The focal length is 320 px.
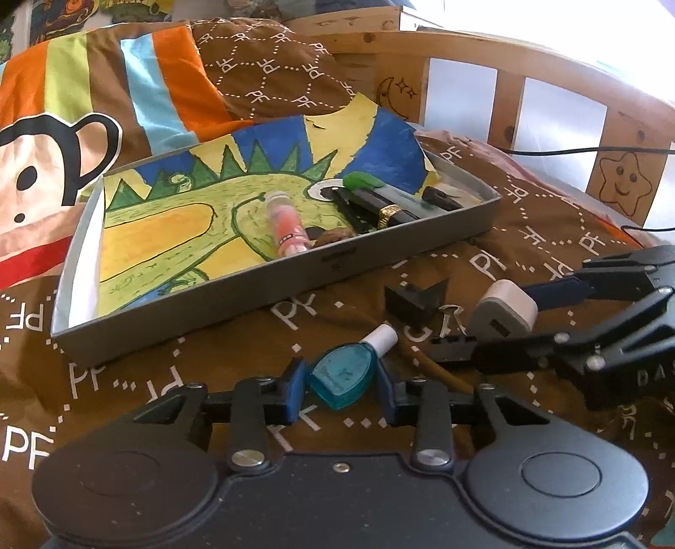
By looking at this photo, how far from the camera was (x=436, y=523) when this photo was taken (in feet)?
0.138

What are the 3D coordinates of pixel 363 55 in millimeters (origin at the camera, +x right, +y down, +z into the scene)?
(48, -513, 547)

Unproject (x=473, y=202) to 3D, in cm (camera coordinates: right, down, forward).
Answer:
(12.5, -8.4, 27.4)

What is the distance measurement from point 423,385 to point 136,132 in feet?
1.482

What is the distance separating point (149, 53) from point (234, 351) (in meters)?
0.540

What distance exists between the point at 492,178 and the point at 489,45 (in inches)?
10.89

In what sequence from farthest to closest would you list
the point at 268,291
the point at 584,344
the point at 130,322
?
the point at 268,291
the point at 130,322
the point at 584,344

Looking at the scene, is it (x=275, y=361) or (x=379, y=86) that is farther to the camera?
(x=379, y=86)

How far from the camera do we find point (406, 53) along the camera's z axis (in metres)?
0.480

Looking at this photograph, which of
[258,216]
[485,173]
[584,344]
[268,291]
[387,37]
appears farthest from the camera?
[387,37]

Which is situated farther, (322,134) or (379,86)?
(379,86)

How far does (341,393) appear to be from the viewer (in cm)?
12.8

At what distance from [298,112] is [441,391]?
0.458 m

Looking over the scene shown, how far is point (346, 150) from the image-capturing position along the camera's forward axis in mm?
357

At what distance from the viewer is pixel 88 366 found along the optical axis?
0.146 meters

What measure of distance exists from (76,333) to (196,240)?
0.134m

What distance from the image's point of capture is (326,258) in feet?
0.628

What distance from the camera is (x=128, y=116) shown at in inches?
12.60

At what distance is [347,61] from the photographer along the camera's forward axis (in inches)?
23.02

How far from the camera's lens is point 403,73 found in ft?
1.688

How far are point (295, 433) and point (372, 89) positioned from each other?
2.234 ft

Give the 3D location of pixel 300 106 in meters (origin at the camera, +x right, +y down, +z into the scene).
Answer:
(-0.064, -0.282, 0.424)

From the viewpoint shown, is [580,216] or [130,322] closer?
[130,322]
